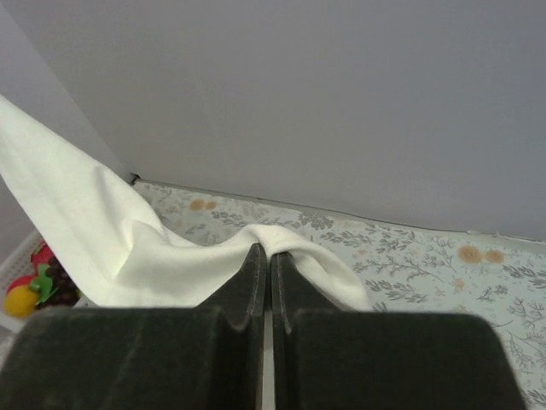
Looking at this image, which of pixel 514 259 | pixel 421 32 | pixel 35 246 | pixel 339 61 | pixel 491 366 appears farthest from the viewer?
pixel 35 246

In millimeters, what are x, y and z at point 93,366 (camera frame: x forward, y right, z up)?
(31, -17, -15)

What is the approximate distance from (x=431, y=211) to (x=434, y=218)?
0.067ft

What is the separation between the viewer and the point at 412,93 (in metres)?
0.495

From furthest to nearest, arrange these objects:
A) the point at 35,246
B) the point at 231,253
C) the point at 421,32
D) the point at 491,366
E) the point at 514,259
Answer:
the point at 35,246, the point at 514,259, the point at 421,32, the point at 231,253, the point at 491,366

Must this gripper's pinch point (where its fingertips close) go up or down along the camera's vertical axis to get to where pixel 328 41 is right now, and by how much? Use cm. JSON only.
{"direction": "up", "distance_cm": 26.2}

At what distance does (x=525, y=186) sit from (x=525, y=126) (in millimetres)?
120

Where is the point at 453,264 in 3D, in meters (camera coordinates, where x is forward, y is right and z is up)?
(0.609, 0.329, -0.102)

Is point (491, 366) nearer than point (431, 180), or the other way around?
point (491, 366)

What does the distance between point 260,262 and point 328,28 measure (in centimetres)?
45.5

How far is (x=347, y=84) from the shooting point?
52.4 centimetres

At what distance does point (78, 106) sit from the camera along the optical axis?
831 millimetres

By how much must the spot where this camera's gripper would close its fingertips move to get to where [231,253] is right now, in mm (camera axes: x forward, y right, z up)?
(7, -18, -2)

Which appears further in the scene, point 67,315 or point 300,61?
point 300,61

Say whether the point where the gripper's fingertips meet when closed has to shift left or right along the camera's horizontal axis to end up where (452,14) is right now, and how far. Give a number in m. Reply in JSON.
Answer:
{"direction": "right", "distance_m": 0.219}

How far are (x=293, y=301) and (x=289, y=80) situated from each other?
1.745ft

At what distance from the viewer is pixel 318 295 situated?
0.088m

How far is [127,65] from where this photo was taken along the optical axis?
2.197ft

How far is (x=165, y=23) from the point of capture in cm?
56.4

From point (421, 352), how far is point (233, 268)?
132mm

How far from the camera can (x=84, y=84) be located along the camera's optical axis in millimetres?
761

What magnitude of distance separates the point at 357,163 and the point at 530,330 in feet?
1.263

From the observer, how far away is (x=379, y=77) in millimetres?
497

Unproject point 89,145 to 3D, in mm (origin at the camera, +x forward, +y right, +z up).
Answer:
(874, -484, 166)

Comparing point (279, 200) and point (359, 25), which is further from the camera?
point (279, 200)

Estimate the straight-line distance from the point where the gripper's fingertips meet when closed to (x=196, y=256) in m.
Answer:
0.043

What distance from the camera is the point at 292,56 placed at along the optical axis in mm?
524
